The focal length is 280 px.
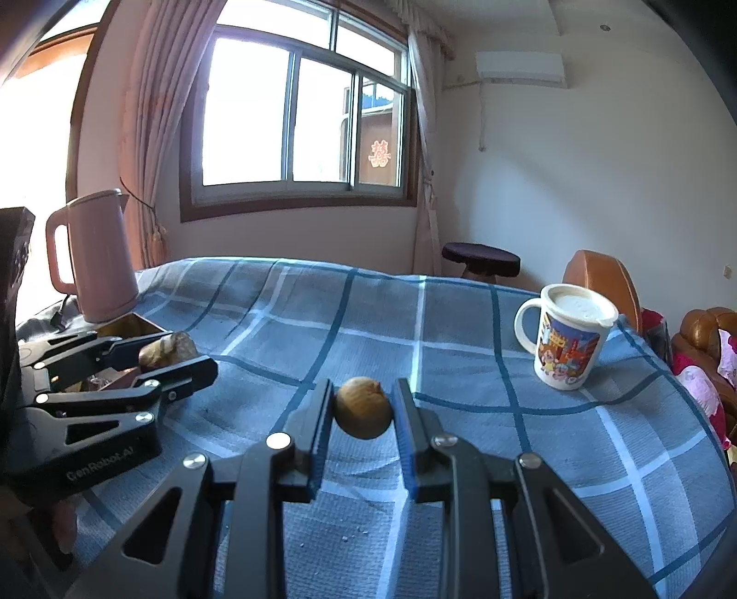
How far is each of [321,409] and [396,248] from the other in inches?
89.11

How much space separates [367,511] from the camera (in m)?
0.144

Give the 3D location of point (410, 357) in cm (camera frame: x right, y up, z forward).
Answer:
(5.6, -4.7, 30.9)

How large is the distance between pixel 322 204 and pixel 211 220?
0.690m

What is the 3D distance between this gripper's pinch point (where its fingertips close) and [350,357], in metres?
0.176

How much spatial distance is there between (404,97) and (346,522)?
258.1cm

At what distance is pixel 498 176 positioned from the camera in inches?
77.57

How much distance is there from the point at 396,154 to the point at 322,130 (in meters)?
0.808

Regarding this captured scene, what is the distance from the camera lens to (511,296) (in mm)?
354

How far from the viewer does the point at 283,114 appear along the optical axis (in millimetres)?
1250

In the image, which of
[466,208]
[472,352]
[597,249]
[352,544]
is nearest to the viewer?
[352,544]

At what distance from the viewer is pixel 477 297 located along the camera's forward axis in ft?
1.178

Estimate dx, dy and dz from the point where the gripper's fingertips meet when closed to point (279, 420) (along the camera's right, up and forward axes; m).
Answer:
(-0.068, -0.051, 0.087)

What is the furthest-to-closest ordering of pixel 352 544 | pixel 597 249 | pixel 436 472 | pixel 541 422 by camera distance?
pixel 597 249 > pixel 541 422 > pixel 352 544 > pixel 436 472

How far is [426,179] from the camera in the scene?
2.169 metres

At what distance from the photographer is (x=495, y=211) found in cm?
210.1

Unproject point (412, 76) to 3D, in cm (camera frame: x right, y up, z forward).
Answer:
(43.8, 200.8, 170.8)

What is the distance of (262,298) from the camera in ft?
1.309

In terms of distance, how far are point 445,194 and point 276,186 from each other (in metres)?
1.649

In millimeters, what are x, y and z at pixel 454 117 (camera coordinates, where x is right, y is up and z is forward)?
(860, 1800, 2000)

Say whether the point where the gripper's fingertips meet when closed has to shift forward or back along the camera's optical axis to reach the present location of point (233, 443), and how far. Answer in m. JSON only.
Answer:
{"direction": "forward", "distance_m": 0.057}

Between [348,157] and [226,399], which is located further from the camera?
[348,157]

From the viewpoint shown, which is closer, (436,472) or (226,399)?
(436,472)

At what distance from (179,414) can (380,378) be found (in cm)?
19.5

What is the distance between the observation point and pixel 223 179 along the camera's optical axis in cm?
116.8

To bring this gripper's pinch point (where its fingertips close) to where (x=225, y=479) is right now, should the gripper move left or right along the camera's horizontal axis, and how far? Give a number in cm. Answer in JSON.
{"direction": "left", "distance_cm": 3.9}

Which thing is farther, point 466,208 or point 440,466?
point 466,208
